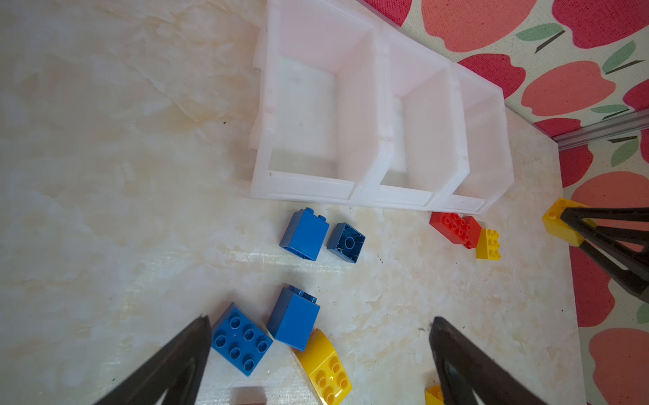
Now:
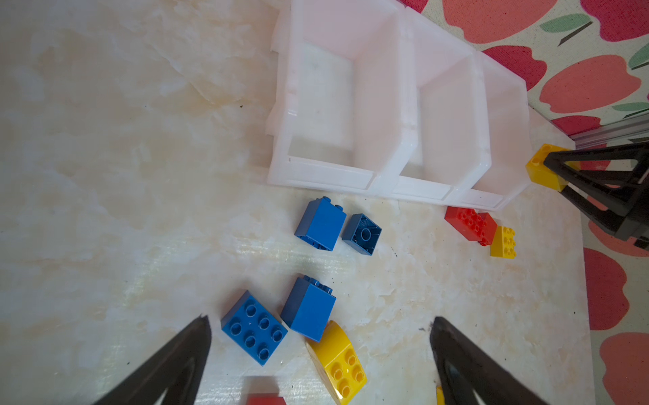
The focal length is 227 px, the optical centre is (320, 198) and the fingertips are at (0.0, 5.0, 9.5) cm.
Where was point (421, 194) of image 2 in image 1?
[403, 202]
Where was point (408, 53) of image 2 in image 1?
[384, 68]
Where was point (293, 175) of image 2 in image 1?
[275, 188]
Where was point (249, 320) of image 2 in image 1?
[234, 332]
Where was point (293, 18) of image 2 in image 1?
[269, 38]
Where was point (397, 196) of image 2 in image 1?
[380, 205]
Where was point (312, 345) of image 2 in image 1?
[297, 354]
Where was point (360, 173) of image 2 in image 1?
[341, 184]
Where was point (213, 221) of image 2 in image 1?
[197, 236]
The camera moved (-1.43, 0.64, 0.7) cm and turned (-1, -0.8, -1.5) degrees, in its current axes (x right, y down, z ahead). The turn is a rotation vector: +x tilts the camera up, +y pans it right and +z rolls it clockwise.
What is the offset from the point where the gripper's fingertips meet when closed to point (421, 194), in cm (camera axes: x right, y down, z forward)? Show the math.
Match in image 1: (403, 202)
Lens distortion: small
With the camera's turn undone = (403, 202) rotated by (1, 0.8, 1.5) degrees = (407, 200)
Disparity in x = 407 - 421 = -14 px
Pixels from centre = 407 - 320 = 87 px
Depth = (focal length · move right - pixels from centre · move ahead) / disparity = (227 · (-1.43) - 87 · 0.7) / (-14) = (-324.61 - 60.9) / (-14) = -385.51 / (-14) = 27.5 cm
Right of the camera = (x - centre x) · depth / focal length = (421 - 320) · 27.5 / 227 = 12.2 cm
Down from the camera = (y - centre y) · depth / focal length = (194 - 198) · 27.5 / 227 = -0.5 cm
Offset = (right, down, depth) - fingertips = (12.2, -0.5, 27.5) - (0.0, 5.0, 9.5) = (12.2, -5.5, 18.0) cm
Would the fingertips close on that exact spot? no
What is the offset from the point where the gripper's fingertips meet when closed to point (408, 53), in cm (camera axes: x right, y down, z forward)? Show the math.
Match in image 1: (384, 68)
Lens distortion: small
With the camera's turn undone = (384, 68) rotated by (1, 0.8, 1.5) degrees = (392, 64)
Disparity in x = 392 - 408 = -16 px
Pixels from centre = 392 - 320 = 72 px
Depth = (focal length · move right - pixels from centre · move ahead) / disparity = (227 · (-1.43) - 72 · 0.7) / (-16) = (-324.61 - 50.4) / (-16) = -375.01 / (-16) = 23.4 cm
Right of the camera ≈ 9.1 cm
Down from the camera ≈ -14.1 cm
Offset = (right, down, depth) - fingertips = (9.1, -14.1, 23.4) - (0.0, 5.0, 9.5) = (9.1, -19.1, 13.9) cm
Would the fingertips close on that exact spot? no
